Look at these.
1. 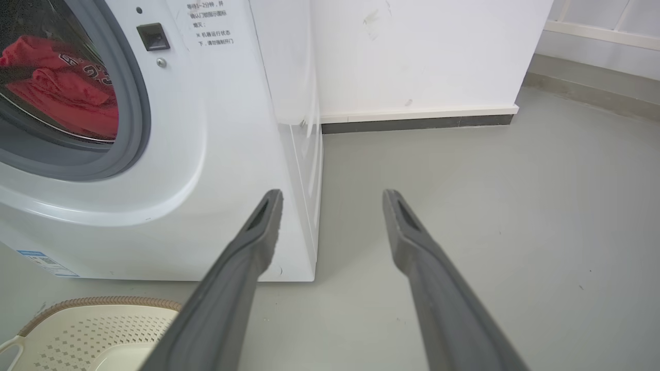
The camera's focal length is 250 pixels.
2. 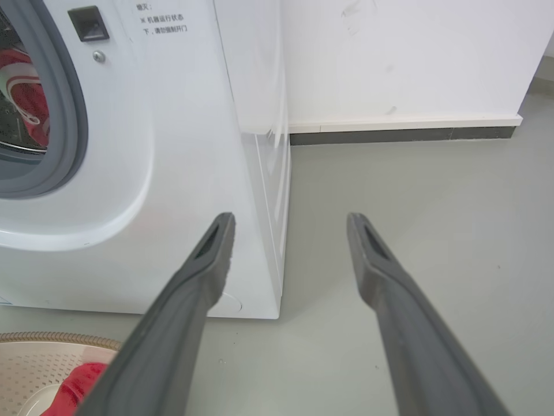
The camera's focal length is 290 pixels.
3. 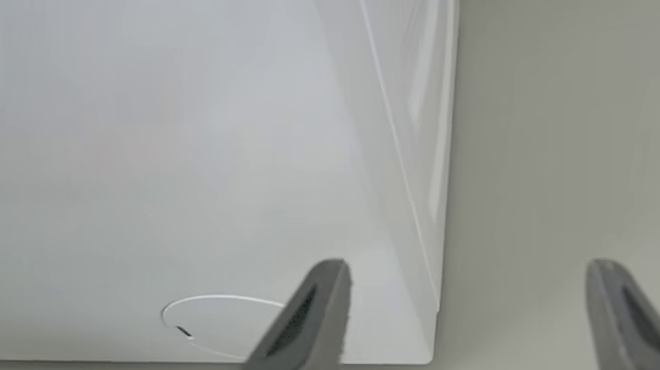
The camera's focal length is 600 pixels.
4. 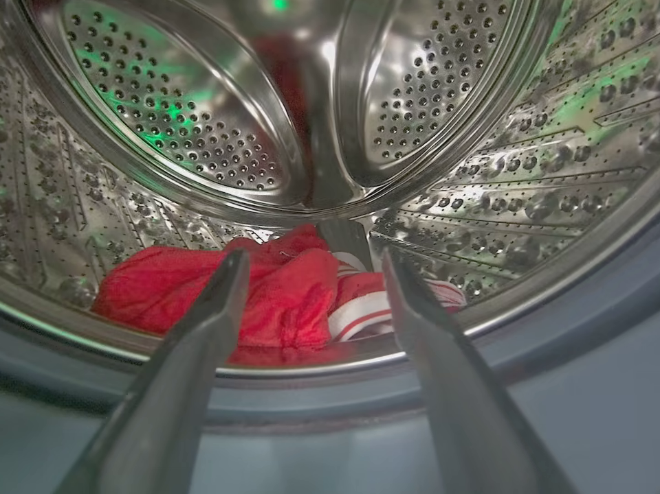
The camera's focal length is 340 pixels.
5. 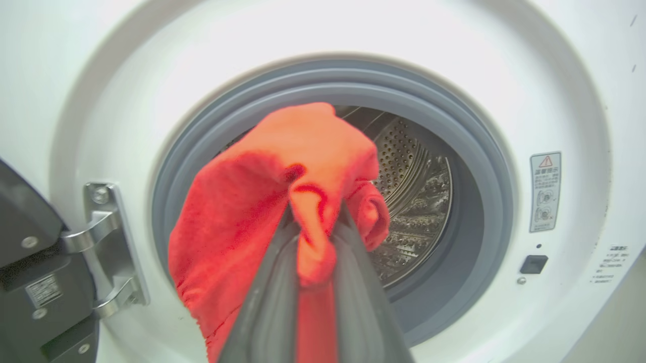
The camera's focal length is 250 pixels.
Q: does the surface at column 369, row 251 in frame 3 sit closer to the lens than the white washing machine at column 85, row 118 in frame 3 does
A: No.
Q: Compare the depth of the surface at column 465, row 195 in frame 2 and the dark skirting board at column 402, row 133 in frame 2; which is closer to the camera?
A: The surface at column 465, row 195 in frame 2.
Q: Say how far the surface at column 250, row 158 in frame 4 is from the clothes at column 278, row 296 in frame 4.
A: 27.1 cm.
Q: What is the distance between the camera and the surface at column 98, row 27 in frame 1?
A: 21.6 cm.
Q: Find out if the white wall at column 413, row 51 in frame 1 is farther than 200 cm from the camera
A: No.
